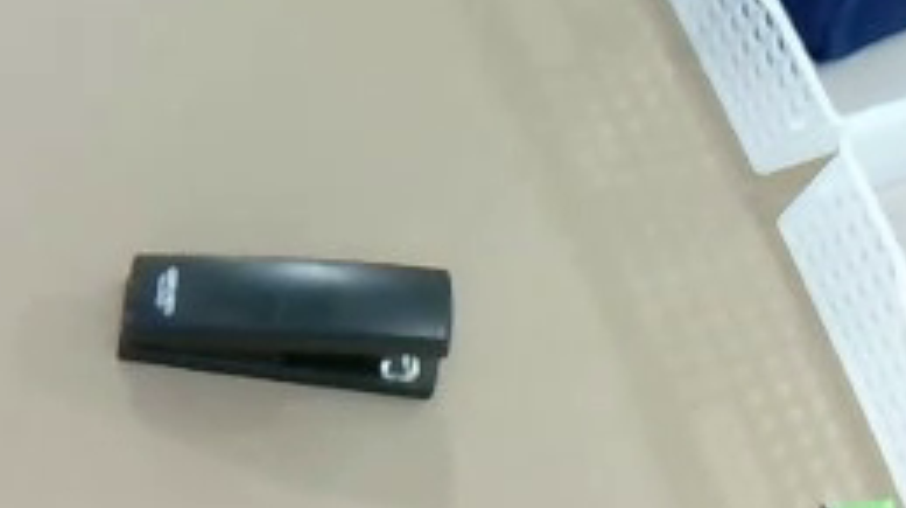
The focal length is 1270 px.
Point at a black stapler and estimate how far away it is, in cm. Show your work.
Position in the image: (299, 324)
Opposite edges: (128, 296), (450, 337)
Size in pixels = √((450 - 128)² + (337 - 296)²) = 325 px
Real size ≈ 11.2 cm
Depth = focal length · real size / size in pixels = 1270 · 11.2 / 325 = 43.8 cm
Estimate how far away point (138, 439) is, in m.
0.45
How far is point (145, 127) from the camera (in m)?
0.50
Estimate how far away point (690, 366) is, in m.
0.51
